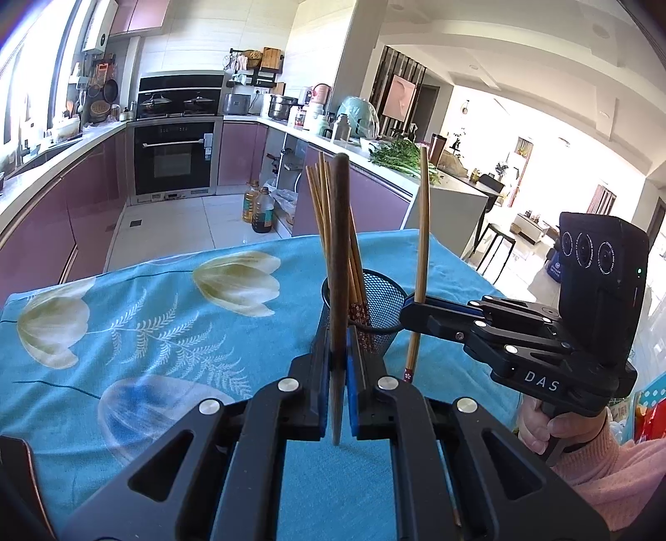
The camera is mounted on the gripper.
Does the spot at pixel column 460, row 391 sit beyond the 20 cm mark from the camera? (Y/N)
Y

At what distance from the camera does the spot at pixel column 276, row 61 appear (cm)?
201.9 cm

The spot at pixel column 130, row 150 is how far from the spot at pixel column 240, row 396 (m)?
2.339 m

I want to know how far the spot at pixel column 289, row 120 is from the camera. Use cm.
177.1 cm

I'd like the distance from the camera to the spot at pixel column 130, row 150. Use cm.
146.3 cm

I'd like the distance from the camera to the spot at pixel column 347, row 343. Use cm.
10.8 cm

